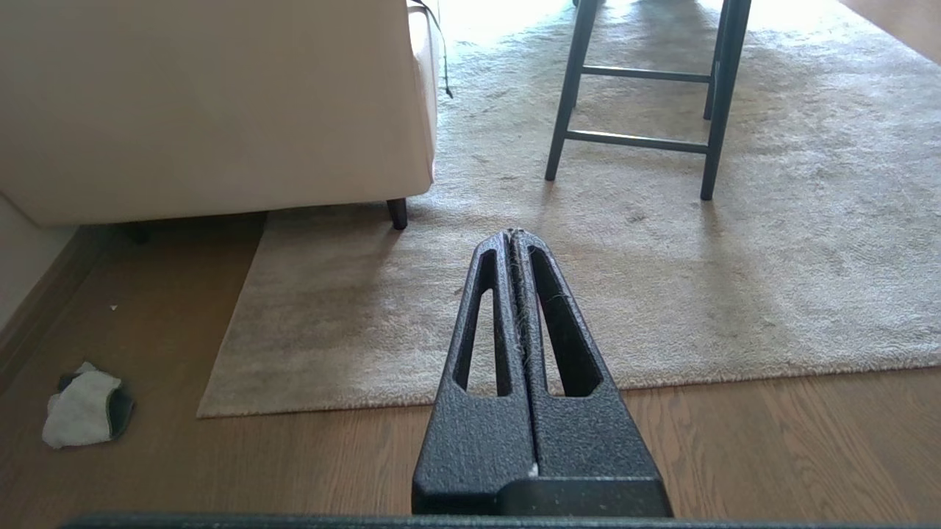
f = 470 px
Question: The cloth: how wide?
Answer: 144 mm.

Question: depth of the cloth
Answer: 816 mm.

